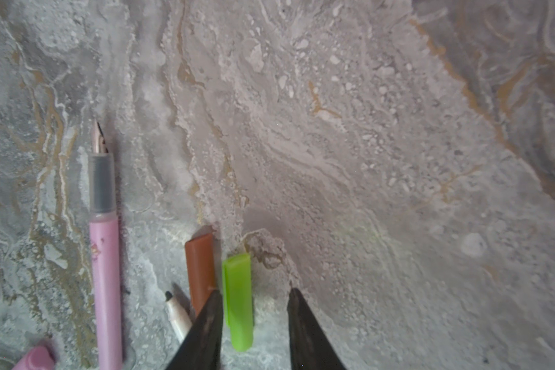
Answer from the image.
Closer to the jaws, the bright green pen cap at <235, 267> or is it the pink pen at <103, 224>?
bright green pen cap
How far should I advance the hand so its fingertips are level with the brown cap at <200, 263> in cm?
1.3
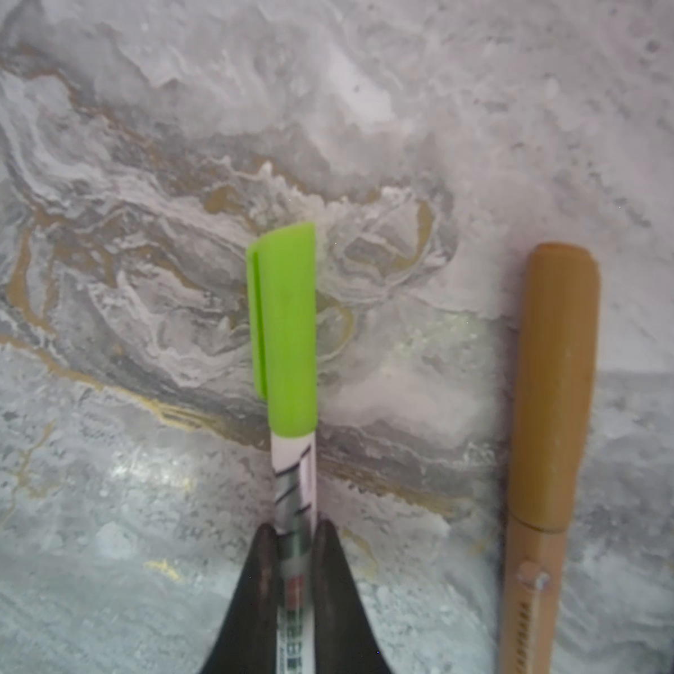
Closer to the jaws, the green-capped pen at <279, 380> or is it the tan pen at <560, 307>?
green-capped pen
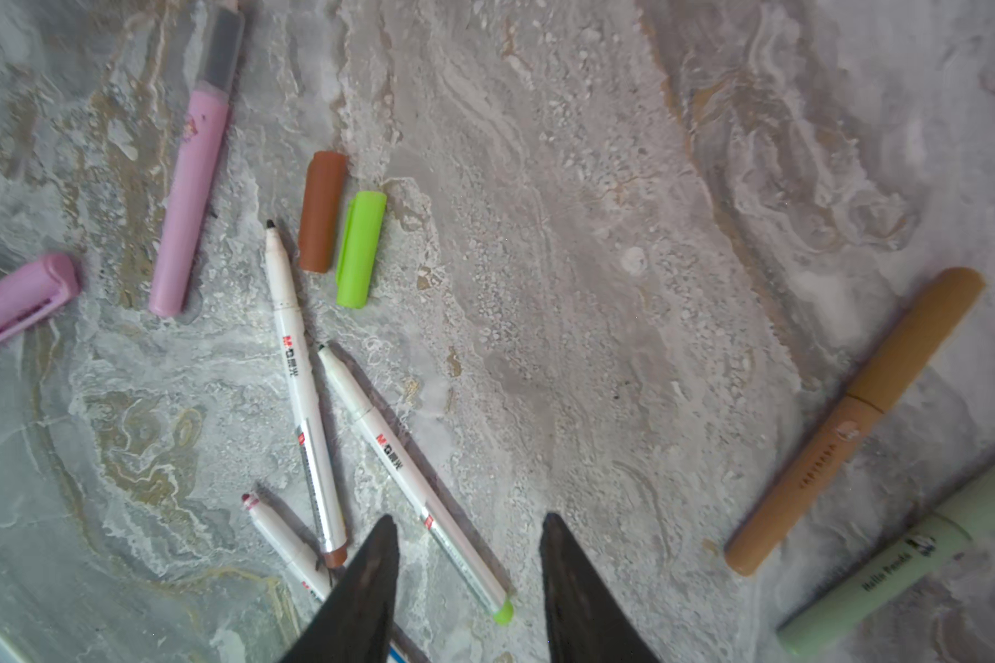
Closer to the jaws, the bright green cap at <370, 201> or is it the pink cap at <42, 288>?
bright green cap
